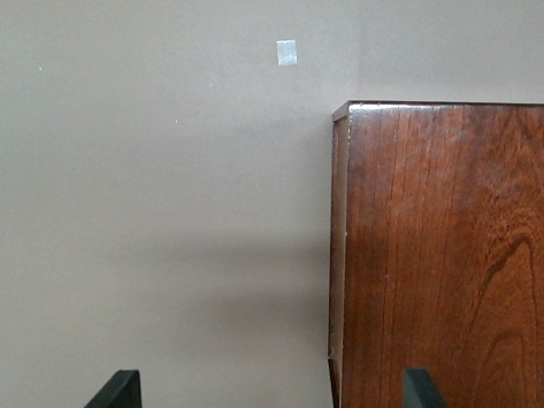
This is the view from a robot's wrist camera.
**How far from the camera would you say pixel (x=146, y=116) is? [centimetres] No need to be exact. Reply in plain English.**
59 centimetres from the camera.

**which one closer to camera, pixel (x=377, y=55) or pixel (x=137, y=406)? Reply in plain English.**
Pixel (x=137, y=406), by the look of it.

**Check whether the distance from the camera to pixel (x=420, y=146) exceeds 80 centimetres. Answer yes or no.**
no

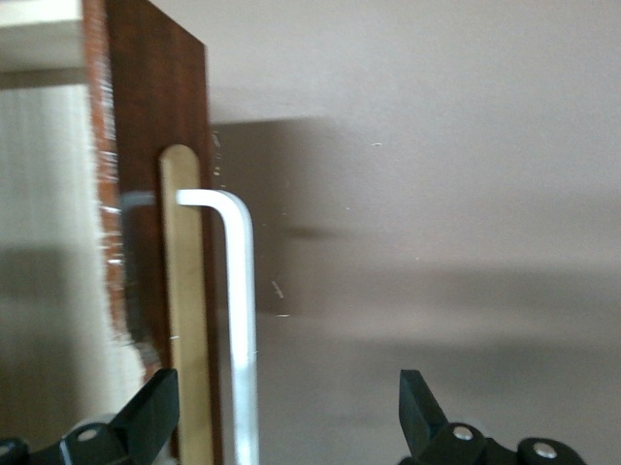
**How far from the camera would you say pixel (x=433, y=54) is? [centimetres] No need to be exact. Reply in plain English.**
28 centimetres from the camera.

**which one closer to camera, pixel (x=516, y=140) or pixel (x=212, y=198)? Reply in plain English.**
Pixel (x=212, y=198), by the look of it.

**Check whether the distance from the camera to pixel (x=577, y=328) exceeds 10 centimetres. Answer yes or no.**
yes

